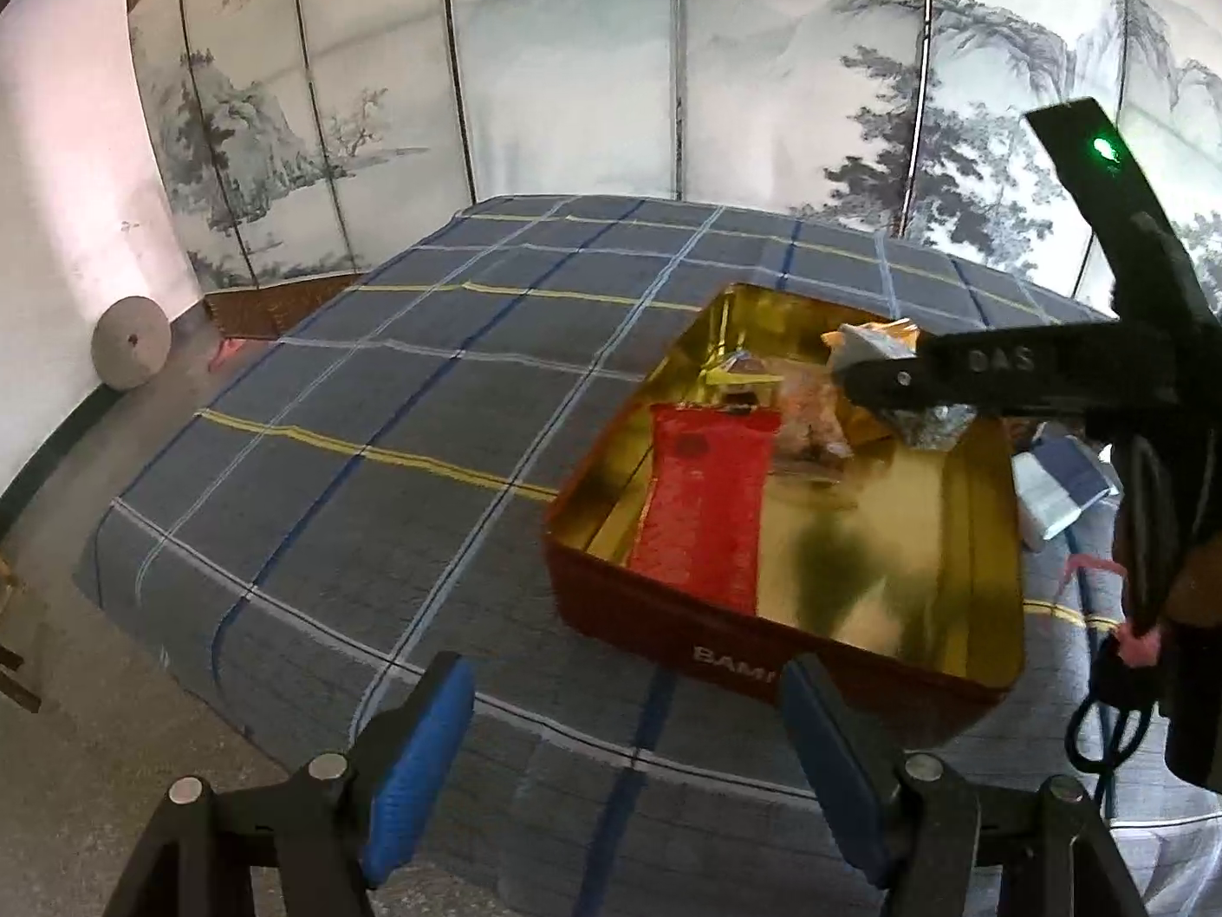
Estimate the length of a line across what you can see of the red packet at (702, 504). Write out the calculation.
True span ≈ 4.7 cm
Opposite edges: (648, 497), (760, 512)
Span in the image = sqrt((760 - 648)^2 + (512 - 497)^2) = 113 px
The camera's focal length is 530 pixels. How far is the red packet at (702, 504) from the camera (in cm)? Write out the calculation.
Distance = focal length * true span / span in the image = 530 * 4.7 / 113 = 22.0 cm
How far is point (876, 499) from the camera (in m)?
0.257
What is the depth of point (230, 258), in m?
1.379
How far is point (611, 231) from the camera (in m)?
0.534
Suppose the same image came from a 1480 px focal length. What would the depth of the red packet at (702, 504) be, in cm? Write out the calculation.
Distance = focal length * true span / span in the image = 1480 * 4.7 / 113 = 61.6 cm
